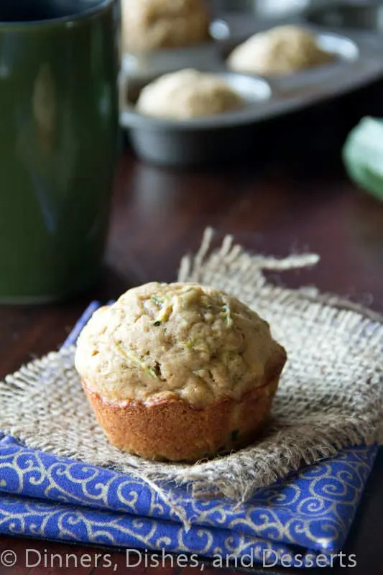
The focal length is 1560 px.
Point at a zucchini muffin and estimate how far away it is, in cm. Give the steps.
Position in the image: (179, 371)
Endpoints: (75, 359), (277, 383)
Span in pixels = √((277 − 75)² + (383 − 359)²) = 203 px
True span ≈ 6.7 cm
Distance = focal length × true span ÷ span in pixels = 1560 × 6.7 ÷ 203 = 51.5 cm
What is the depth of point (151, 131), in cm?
75.1
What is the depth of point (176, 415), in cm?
50.8
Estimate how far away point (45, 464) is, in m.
0.504
